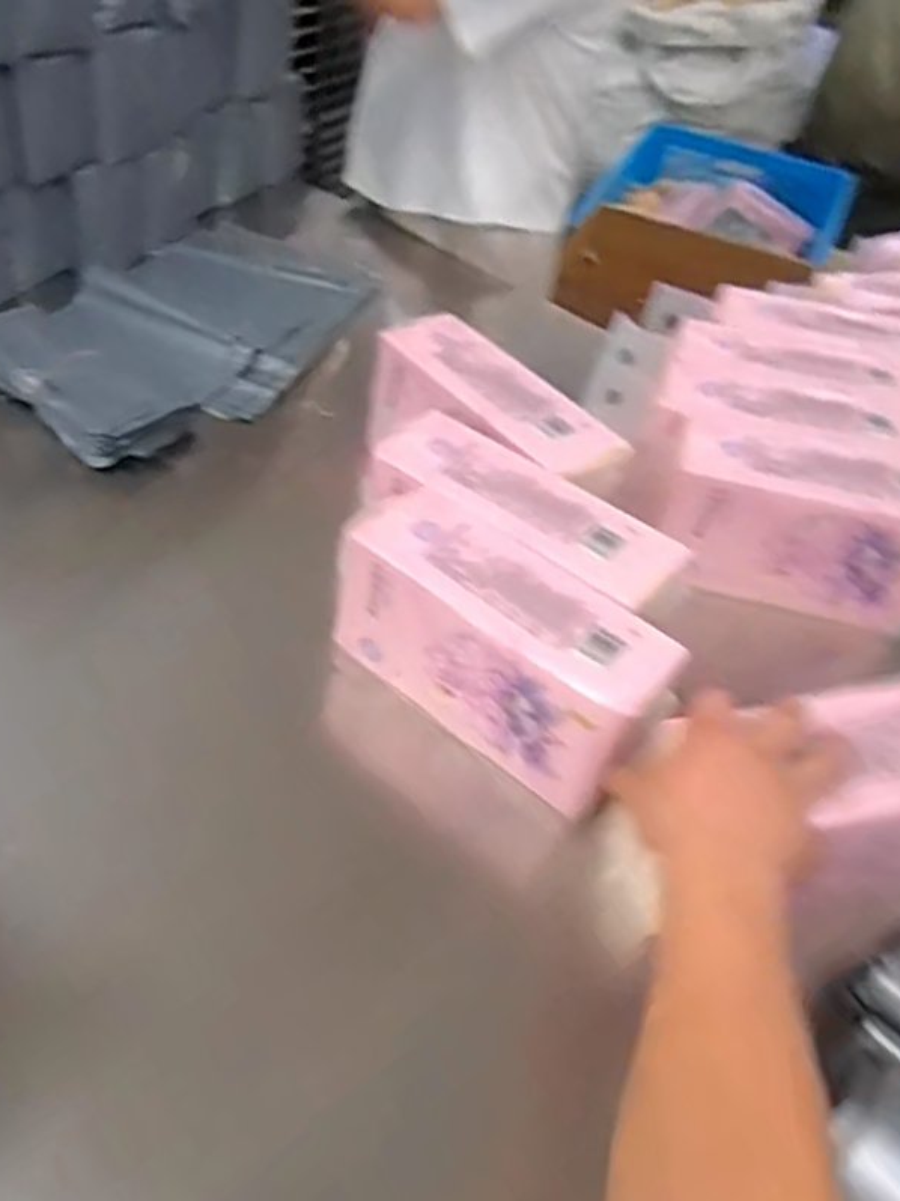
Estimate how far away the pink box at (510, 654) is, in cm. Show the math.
Edge pixels: (341, 535), (638, 731)
Actual size: about 26.5 cm
Size in the image = sqrt((638 - 341)^2 + (731 - 535)^2) = 356 px
Focal length: about 900 px
Depth = focal length * actual size / size in the image = 900 * 26.5 / 356 = 67.0 cm
